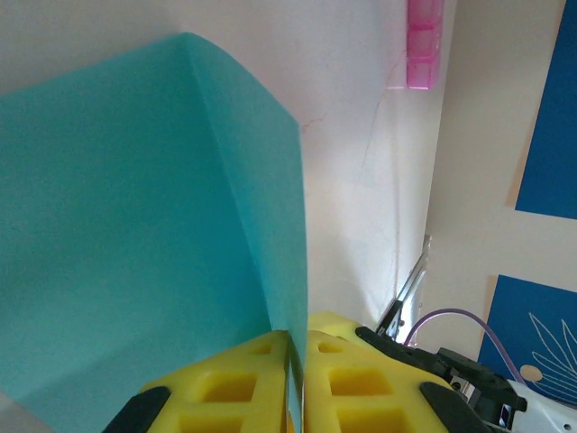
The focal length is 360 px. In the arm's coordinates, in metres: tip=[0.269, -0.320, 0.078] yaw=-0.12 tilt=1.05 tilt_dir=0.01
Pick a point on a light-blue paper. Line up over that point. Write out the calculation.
Light-blue paper: pixel (135, 226)
Where the gripper would land: (143, 290)
Offset right in the picture ≈ 0.001 m
Offset up in the picture ≈ 0.023 m
Picture right, in the arm's axes = (cos(yaw), sin(yaw)) = (cos(-0.12), sin(-0.12)) = (0.993, -0.120)
Picture up, in the arm's axes = (-sin(yaw), cos(yaw)) = (0.120, 0.993)
Move = offset right * picture right + offset up * picture up = 0.001 * (0.993, -0.120) + 0.023 * (0.120, 0.993) = (0.004, 0.023) m
Target = tip + move = (0.269, -0.320) + (0.004, 0.023) = (0.273, -0.297) m
Distance to move = sqrt(0.004^2 + 0.023^2) = 0.023 m
Lined up already (within 0.02 m)? 0.023 >= 0.02, so no
